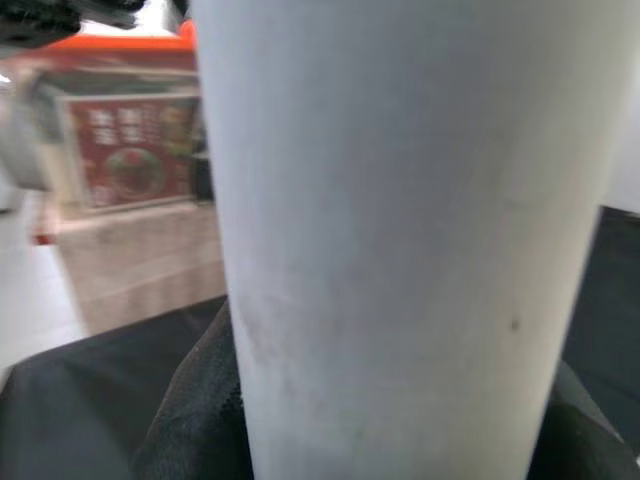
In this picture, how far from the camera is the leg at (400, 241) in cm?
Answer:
around 4.5cm
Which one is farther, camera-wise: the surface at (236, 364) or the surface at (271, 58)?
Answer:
the surface at (236, 364)
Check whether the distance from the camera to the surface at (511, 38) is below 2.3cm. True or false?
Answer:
false
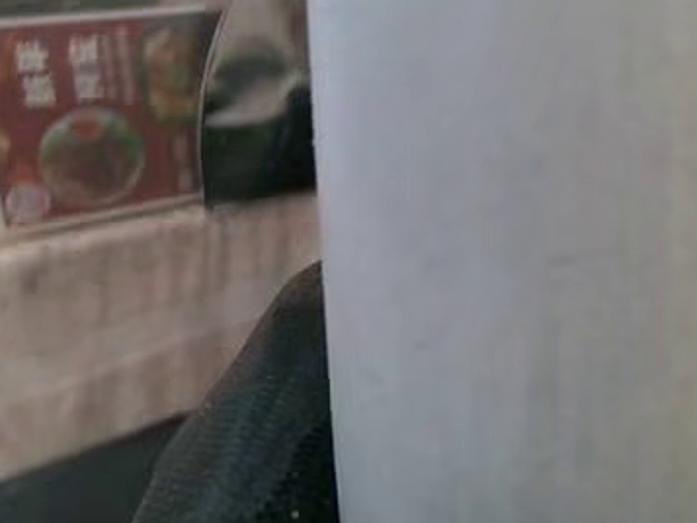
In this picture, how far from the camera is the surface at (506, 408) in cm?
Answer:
around 5.2cm
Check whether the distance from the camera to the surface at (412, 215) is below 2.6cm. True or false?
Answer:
false
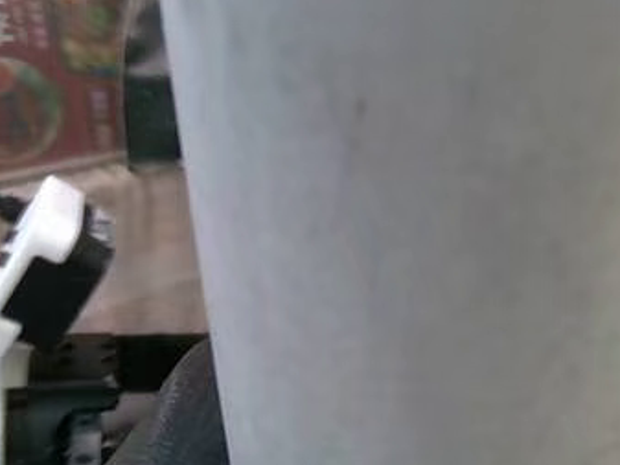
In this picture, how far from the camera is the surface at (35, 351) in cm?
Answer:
around 24.2cm
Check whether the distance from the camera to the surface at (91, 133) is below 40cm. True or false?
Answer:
false
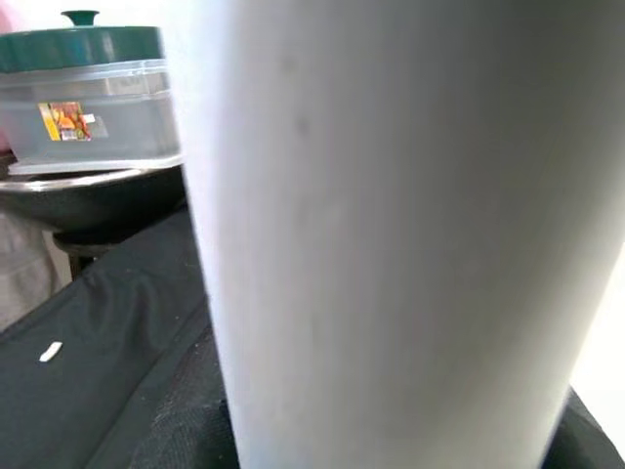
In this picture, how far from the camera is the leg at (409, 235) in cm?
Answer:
around 4.6cm
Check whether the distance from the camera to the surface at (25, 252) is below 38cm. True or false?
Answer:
false
